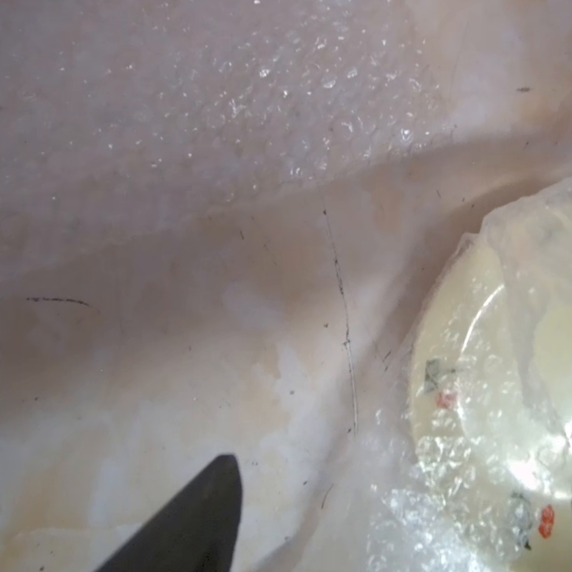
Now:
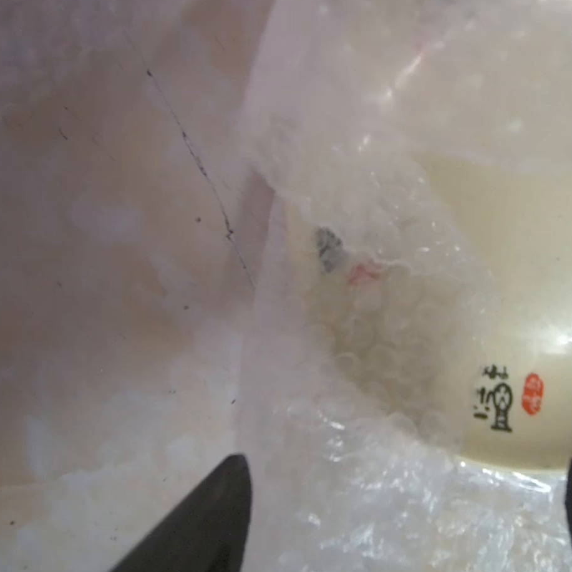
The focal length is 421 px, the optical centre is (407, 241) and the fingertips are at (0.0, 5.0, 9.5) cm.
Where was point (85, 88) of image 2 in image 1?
[273, 208]
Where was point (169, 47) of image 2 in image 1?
[345, 200]
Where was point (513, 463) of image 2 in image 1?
out of view
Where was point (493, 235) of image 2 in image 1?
[539, 393]
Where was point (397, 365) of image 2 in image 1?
[453, 478]
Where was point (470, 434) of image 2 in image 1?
[499, 544]
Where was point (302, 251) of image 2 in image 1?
[417, 372]
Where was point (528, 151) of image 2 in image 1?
out of view
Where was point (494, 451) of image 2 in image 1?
[516, 562]
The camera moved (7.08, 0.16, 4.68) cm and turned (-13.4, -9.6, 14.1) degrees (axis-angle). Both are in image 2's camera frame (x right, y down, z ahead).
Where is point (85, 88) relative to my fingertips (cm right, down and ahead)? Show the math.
In image 1: (273, 208)
Lens distortion: small
Without the rotation = (273, 208) rotated by (13.4, 9.6, -14.1) degrees = (328, 135)
Parallax in x = 328 − 85 = 243 px
Pixels from centre = 328 − 407 = -79 px
Depth = (focal length × move right − pixels from centre × move ahead) ÷ parallax = (421 × 7.08 − (-79) × 4.68) ÷ 243 = (2980.68 − (-369.72)) ÷ 243 = 3350.4 ÷ 243 = 13.8 cm
Right of the camera ≈ -10.6 cm
Down from the camera ≈ -4.7 cm
From the fingertips = (right, down, depth) − fingertips = (-10.6, -4.7, 13.8) − (0.0, 5.0, 9.5) = (-10.6, -9.7, 4.3) cm
Would closing now pinch that exact spot? no
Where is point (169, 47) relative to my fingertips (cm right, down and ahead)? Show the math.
In image 1: (345, 200)
Lens distortion: small
Without the rotation = (345, 200) rotated by (13.4, 9.6, -14.1) degrees = (394, 107)
Parallax in x = 394 − 169 = 225 px
Pixels from centre = 394 − 407 = -13 px
Depth = (focal length × move right − pixels from centre × move ahead) ÷ parallax = (421 × 7.08 − (-13) × 4.68) ÷ 225 = (2980.68 − (-60.84)) ÷ 225 = 3041.52 ÷ 225 = 13.5 cm
Right of the camera ≈ -7.6 cm
Down from the camera ≈ -5.8 cm
From the fingertips = (right, down, depth) − fingertips = (-7.6, -5.8, 13.5) − (0.0, 5.0, 9.5) = (-7.6, -10.8, 4.0) cm
Would closing now pinch that exact spot? no
